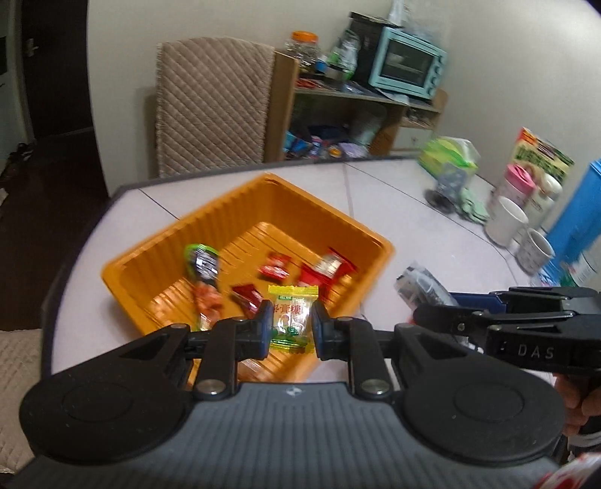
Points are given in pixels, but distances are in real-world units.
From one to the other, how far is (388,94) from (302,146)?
1.613 feet

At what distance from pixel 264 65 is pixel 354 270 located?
906 millimetres

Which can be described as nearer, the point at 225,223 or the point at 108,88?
the point at 225,223

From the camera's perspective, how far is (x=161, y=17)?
2.471 feet

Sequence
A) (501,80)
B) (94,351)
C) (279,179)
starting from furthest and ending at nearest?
(501,80) > (279,179) > (94,351)

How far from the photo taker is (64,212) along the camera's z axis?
50.45 inches

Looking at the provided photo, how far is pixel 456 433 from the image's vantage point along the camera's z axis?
0.04m

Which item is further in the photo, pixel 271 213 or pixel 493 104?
pixel 493 104

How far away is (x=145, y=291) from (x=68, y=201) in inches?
66.37

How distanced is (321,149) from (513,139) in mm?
928

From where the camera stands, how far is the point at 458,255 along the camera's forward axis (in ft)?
1.50

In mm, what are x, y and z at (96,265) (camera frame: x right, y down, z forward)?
(-269, 38, 312)

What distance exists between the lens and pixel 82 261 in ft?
1.02

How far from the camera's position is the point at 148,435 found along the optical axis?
39 mm

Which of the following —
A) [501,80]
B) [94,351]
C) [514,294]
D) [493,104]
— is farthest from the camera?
[493,104]

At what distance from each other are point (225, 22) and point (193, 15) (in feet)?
0.47

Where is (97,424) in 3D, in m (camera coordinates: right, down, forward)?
(-0.042, 0.040, 0.038)

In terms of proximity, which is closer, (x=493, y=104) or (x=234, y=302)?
(x=234, y=302)

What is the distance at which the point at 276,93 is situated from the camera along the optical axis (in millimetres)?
949

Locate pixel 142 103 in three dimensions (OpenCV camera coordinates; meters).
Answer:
(-0.666, -0.588, 0.999)

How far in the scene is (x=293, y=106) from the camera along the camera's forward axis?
130.6 cm

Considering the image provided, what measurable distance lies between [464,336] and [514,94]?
131.3 centimetres

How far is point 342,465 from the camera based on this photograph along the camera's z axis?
3.7 centimetres
